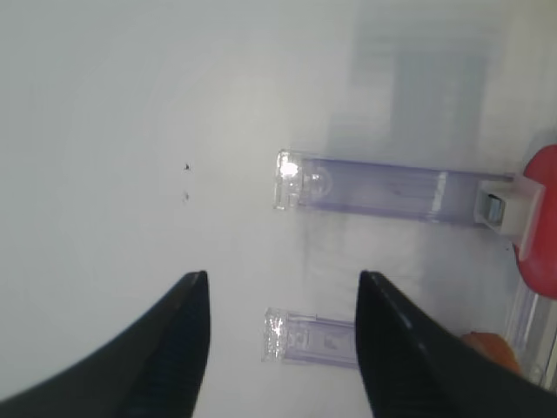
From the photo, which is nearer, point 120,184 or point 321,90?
point 321,90

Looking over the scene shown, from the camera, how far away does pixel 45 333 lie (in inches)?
13.23

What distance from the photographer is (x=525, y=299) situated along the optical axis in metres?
0.28

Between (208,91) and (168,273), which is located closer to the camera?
(208,91)

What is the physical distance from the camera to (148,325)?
8.7 centimetres

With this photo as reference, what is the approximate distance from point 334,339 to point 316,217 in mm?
92

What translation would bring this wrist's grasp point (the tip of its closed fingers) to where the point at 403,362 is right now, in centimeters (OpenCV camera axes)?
(2.2, 0.5, -4.0)

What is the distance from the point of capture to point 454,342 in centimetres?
8.1

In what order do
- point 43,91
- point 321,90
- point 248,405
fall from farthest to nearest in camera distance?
point 248,405 > point 43,91 > point 321,90

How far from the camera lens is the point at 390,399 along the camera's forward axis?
90mm

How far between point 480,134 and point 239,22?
16.5 centimetres

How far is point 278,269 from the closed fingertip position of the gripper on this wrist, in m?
0.18

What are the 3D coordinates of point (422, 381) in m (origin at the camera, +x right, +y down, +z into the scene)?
(0.024, 0.032, 0.071)

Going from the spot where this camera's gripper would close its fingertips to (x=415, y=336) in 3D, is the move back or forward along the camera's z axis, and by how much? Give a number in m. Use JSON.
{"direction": "back", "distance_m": 0.039}

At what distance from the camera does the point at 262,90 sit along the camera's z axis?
0.28 meters

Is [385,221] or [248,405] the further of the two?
[248,405]

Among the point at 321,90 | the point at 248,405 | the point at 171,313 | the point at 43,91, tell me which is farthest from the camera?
the point at 248,405

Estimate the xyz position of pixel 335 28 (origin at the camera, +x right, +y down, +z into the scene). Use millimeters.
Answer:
(34, -98, 261)

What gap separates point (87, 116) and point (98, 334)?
0.17m

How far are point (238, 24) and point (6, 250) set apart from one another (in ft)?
0.79

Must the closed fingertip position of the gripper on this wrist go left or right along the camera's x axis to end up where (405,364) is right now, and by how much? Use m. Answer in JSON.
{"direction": "right", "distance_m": 0.022}

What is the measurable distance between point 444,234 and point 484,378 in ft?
0.74

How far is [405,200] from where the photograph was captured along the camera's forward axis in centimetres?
27.9

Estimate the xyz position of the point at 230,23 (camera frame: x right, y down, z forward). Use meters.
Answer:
(-0.031, -0.104, 0.269)

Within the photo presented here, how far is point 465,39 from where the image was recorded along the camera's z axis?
0.25 meters

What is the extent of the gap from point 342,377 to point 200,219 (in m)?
0.15

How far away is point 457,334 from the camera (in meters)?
0.30
